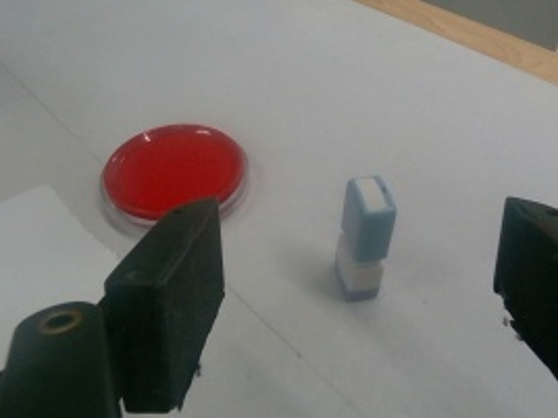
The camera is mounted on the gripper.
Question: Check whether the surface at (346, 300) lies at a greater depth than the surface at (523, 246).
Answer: Yep.

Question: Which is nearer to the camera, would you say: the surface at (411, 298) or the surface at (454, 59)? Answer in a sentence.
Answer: I'd say the surface at (411, 298).

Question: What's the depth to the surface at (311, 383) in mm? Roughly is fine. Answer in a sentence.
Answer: It's 184 mm away.

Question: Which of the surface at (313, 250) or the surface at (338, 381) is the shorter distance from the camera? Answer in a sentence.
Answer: I'd say the surface at (338, 381).

